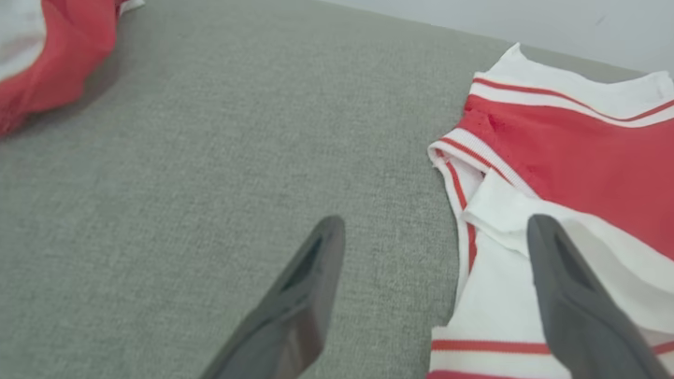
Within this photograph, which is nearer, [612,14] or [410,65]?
[410,65]

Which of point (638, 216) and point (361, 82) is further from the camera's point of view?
point (361, 82)

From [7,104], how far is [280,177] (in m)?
0.122

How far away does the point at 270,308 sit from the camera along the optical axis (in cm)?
8.4

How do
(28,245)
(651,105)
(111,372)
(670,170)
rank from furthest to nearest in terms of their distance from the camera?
(651,105)
(670,170)
(28,245)
(111,372)

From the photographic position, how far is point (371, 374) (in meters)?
0.161

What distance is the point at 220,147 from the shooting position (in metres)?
0.242

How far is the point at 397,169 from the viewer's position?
0.773ft

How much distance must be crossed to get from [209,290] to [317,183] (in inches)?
2.79

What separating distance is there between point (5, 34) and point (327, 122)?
0.493 ft

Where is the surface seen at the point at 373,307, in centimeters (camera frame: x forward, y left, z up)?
(17.9, -1.4, -4.7)

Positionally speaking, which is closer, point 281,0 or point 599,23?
point 281,0

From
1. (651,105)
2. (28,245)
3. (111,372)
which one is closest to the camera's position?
(111,372)

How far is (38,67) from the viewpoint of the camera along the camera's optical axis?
0.776ft

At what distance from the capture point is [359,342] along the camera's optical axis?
169mm

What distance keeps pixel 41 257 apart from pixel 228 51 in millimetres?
179

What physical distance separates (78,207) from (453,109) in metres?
0.202

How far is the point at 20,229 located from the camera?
0.665 feet

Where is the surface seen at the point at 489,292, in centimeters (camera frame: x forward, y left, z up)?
(16.9, -5.9, -4.1)

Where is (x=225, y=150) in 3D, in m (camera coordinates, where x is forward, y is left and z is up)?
(0.241, 0.053, 0.019)

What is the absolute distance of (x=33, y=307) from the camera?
0.589 ft

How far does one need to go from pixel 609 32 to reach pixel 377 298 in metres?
0.579

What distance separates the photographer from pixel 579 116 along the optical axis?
0.855 feet
